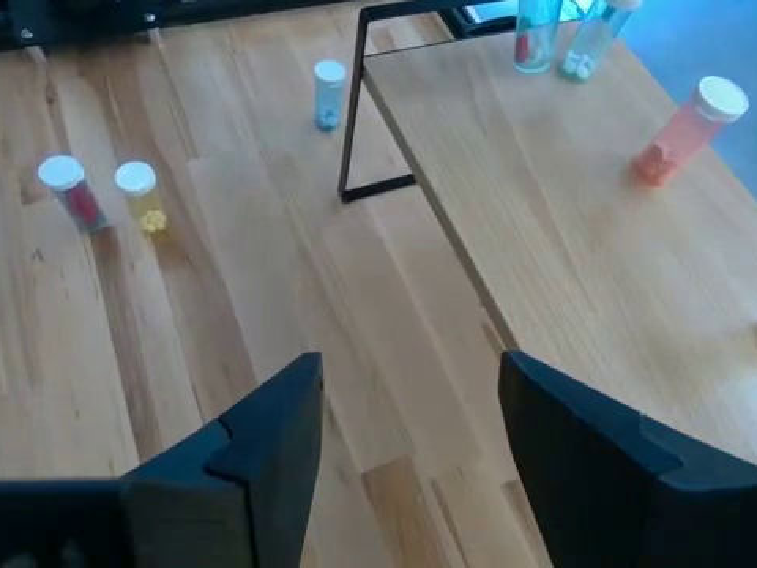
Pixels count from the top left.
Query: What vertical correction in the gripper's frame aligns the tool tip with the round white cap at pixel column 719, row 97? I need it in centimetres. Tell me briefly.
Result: You'd move 5.4 cm up.
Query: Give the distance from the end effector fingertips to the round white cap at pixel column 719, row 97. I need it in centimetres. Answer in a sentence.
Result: The round white cap at pixel column 719, row 97 lies roughly 25.1 cm from the fingertips.
